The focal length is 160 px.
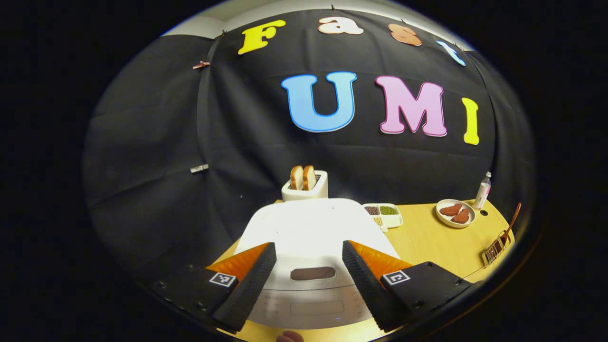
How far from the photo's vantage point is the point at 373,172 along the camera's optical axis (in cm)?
61.7

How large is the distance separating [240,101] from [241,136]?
0.20m

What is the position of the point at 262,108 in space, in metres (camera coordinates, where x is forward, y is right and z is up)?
(0.621, -0.194, 0.350)

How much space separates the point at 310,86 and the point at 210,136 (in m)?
0.60

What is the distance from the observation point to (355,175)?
64.1 cm

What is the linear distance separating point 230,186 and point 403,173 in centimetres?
90.1

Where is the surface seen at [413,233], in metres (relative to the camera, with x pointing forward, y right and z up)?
(0.375, 0.369, -0.224)

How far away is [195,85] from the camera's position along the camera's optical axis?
552 millimetres

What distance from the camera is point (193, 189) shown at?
0.66m

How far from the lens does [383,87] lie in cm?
47.0

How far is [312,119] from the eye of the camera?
0.60 metres

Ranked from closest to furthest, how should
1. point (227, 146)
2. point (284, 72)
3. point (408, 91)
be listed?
point (408, 91) < point (284, 72) < point (227, 146)

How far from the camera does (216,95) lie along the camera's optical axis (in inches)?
24.43

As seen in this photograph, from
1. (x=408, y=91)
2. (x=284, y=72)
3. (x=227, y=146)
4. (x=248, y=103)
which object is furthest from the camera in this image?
(x=227, y=146)

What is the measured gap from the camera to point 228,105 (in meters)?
0.64

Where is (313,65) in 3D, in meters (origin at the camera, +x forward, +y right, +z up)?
(0.497, 0.041, 0.539)

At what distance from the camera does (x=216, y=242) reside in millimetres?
768

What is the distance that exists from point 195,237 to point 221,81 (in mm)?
1002

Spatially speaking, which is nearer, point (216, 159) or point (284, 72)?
point (284, 72)

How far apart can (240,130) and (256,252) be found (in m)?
0.71

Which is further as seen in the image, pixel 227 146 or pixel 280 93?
pixel 227 146

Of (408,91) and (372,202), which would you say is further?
(372,202)

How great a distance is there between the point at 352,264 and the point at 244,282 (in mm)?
94
